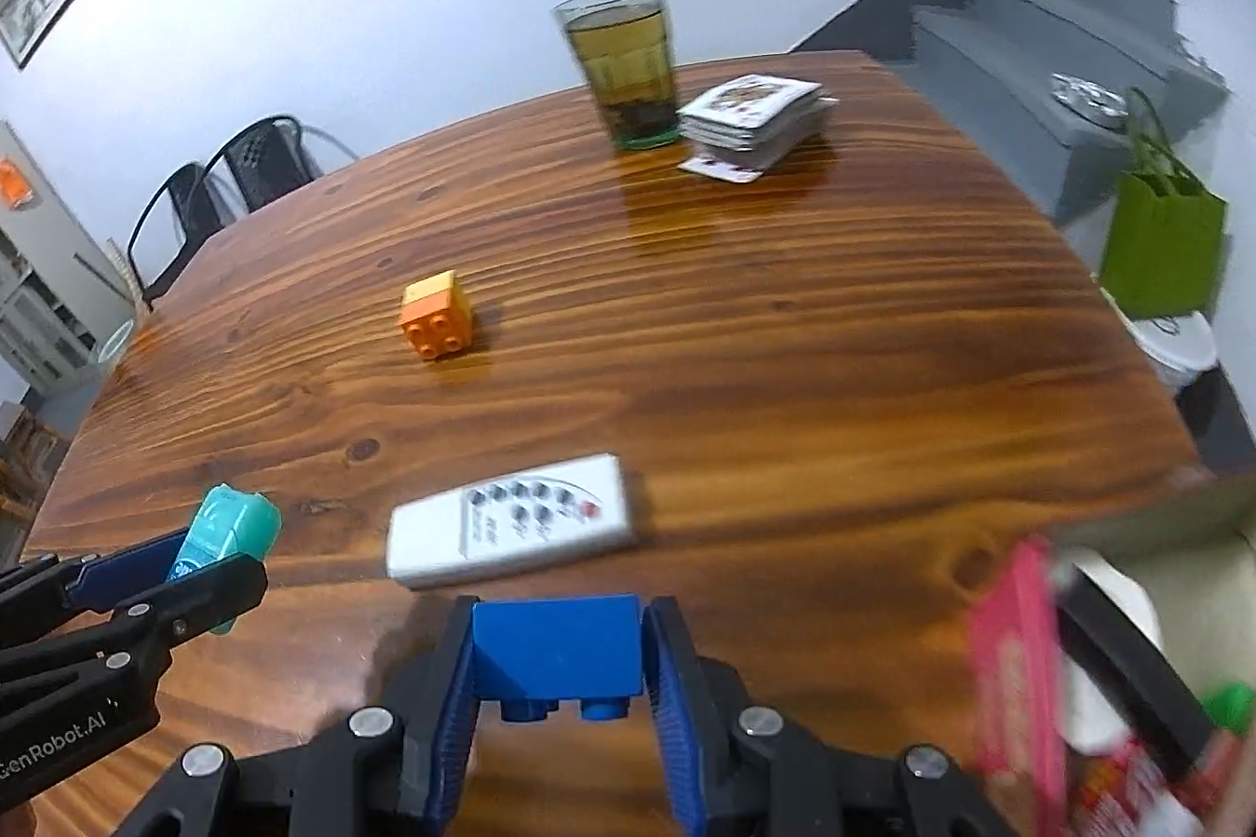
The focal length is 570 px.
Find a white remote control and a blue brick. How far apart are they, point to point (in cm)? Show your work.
White remote control: pixel (561, 510), depth ≈ 22.2 cm
Blue brick: pixel (540, 654), depth ≈ 10.0 cm
Difference across the image ≈ 1.8 cm
Depth difference = 22.2 - 10.0 = 12.2 cm
Distance = √(difference across the image² + depth difference²) = √(1.8² + 12.2²) = 12.3 cm
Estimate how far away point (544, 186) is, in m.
0.420
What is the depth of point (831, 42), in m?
1.225
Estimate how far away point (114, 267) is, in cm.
225.2
